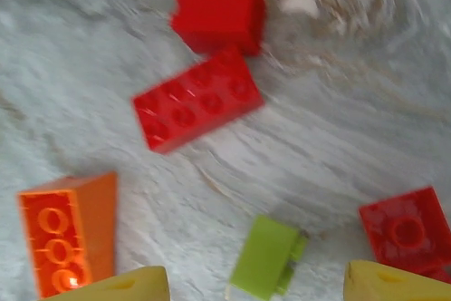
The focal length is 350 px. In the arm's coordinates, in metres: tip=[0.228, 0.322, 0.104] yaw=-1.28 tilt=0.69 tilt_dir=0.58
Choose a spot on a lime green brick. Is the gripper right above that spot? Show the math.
Lime green brick: at (273, 246)
Where the gripper would land: (287, 260)
Gap right in the picture ≈ -0.005 m
Gap up in the picture ≈ 0.006 m
Picture right, in the arm's axes = (cos(yaw), sin(yaw)) = (cos(-1.28), sin(-1.28)) = (0.287, -0.958)
Picture up, in the arm's axes = (-sin(yaw), cos(yaw)) = (0.958, 0.287)
Move = gap right × picture right + gap up × picture up = -0.005 × (0.287, -0.958) + 0.006 × (0.958, 0.287) = (0.004, 0.007) m
Target = tip + move = (0.228, 0.322) + (0.004, 0.007) = (0.232, 0.329) m
Distance to move = √(0.004² + 0.007²) = 0.008 m
Lined up (within 0.02 m)? 0.008 < 0.02, so yes
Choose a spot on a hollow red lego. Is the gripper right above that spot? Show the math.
Hollow red lego: at (408, 232)
Where the gripper would land: (287, 260)
Gap right in the picture ≈ 0.050 m
Gap up in the picture ≈ 0.010 m
Picture right, in the arm's axes = (cos(yaw), sin(yaw)) = (cos(-1.28), sin(-1.28)) = (0.287, -0.958)
Picture up, in the arm's axes = (-sin(yaw), cos(yaw)) = (0.958, 0.287)
Move = gap right × picture right + gap up × picture up = 0.050 × (0.287, -0.958) + 0.010 × (0.958, 0.287) = (0.024, -0.045) m
Target = tip + move = (0.228, 0.322) + (0.024, -0.045) = (0.252, 0.277) m
Distance to move = √(0.024² + (-0.045)²) = 0.051 m
Lined up (within 0.02 m)? 0.051 ≥ 0.02, so no
